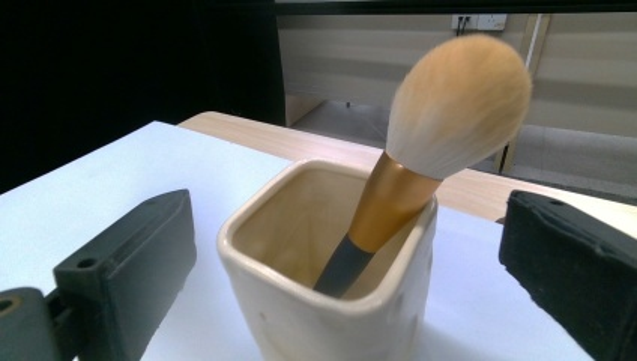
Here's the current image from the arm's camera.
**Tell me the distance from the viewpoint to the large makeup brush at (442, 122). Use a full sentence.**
Relative to the camera, the large makeup brush at (442, 122) sits at a depth of 0.11 metres.

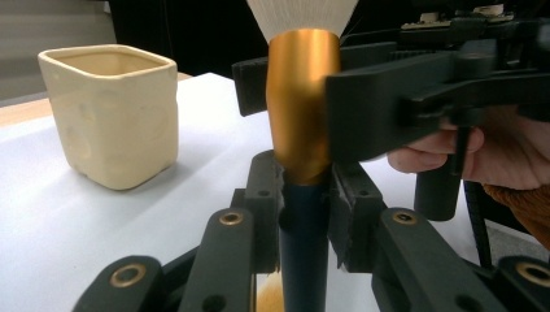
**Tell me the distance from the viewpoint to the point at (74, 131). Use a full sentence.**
Relative to the camera, the point at (74, 131) sits at a depth of 0.23 metres.

